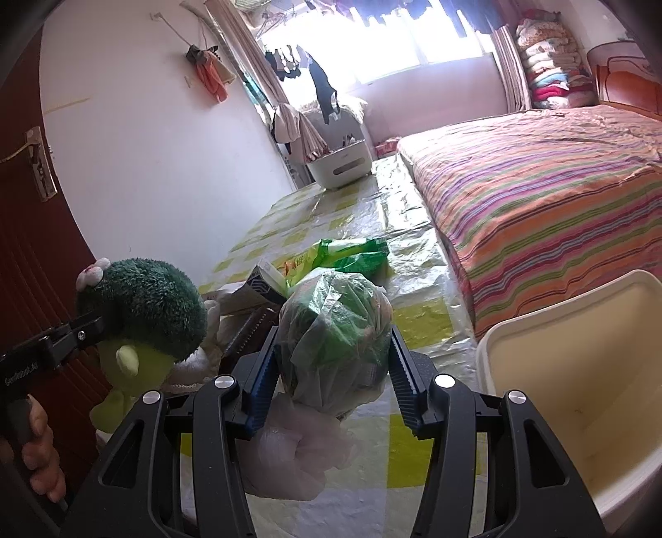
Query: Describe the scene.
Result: A black two-jawed gripper is at a crumpled plastic bundle above a surface with a shiny checked cover, with a green plush toy and other wrappers nearby. An empty cream bin stands on the right, in front of a bed with a striped cover. Clothes hang by a bright window at the back, and folded fabrics are stacked beside the headboard.
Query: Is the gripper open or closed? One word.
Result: Open
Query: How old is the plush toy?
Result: The photo can't show how old the plush toy is.
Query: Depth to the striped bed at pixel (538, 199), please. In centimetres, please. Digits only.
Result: 26.4
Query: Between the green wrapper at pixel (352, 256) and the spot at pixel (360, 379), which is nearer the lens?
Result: spot at pixel (360, 379)
